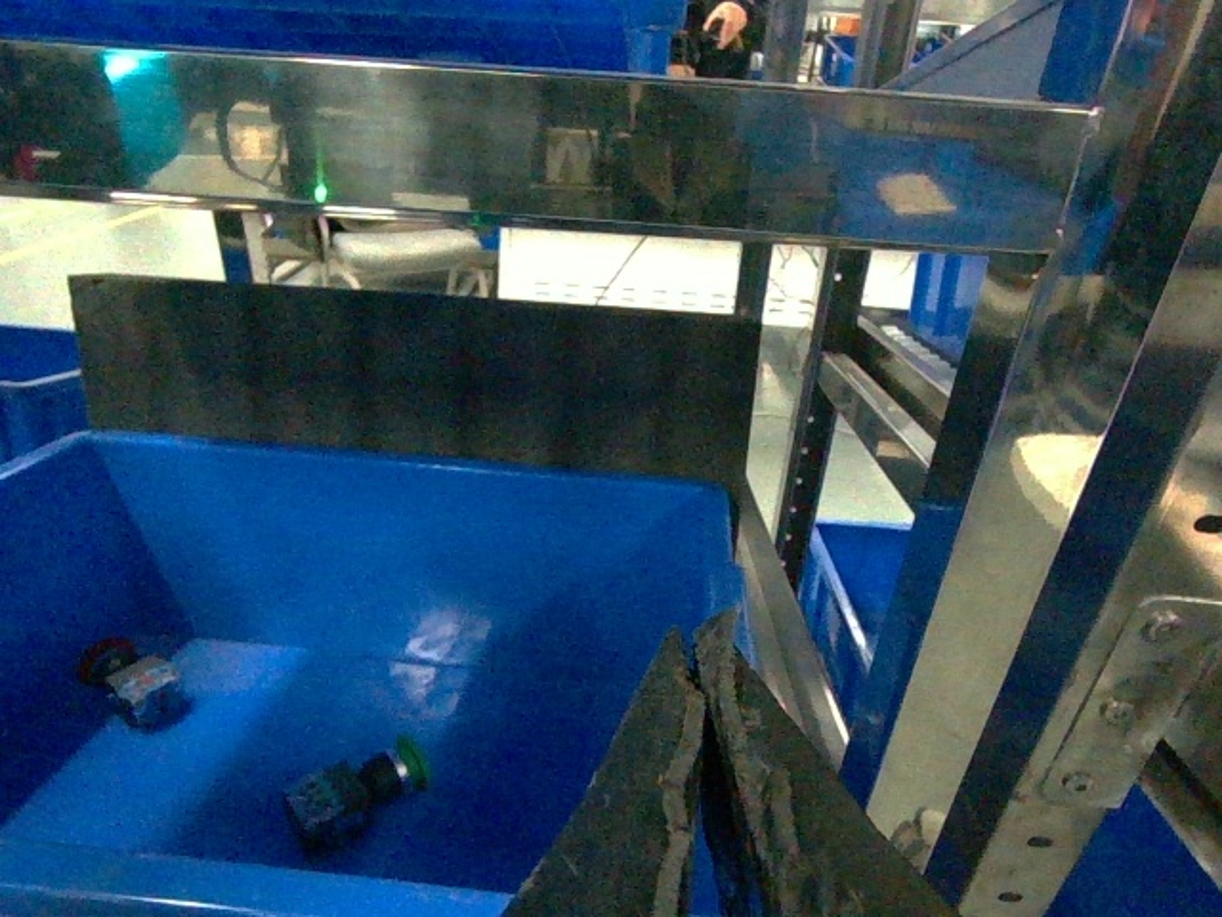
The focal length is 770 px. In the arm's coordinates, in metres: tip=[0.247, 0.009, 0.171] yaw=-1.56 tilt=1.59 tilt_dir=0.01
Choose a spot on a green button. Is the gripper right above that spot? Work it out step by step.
Green button: at (358, 789)
Where the gripper would land: below the picture
Error right in the picture ≈ -0.155 m
Error up in the picture ≈ 0.215 m
Picture right, in the arm's axes = (cos(yaw), sin(yaw)) = (cos(-1.56), sin(-1.56)) = (0.011, -1.000)
Picture up, in the arm's axes = (-sin(yaw), cos(yaw)) = (1.000, 0.011)
Move = error right * picture right + error up * picture up = -0.155 * (0.011, -1.000) + 0.215 * (1.000, 0.011) = (0.213, 0.157) m
Goal = tip + move = (0.247, 0.009) + (0.213, 0.157) = (0.460, 0.166) m
Distance to move = sqrt(0.213^2 + 0.157^2) = 0.265 m
Lined up (within 0.02 m)? 0.265 >= 0.02, so no
